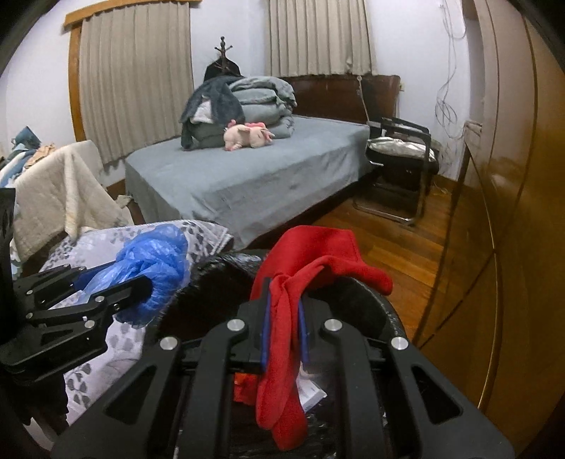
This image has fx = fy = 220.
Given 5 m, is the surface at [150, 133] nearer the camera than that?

Yes

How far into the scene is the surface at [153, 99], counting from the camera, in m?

Around 1.860 m.

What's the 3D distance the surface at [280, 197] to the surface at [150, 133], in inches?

About 84.6 in, straight-line.

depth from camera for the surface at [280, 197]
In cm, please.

Close to 102.4 cm.

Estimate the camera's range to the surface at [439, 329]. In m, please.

0.410 m.

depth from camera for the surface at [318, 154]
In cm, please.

Estimated at 115.3 cm.

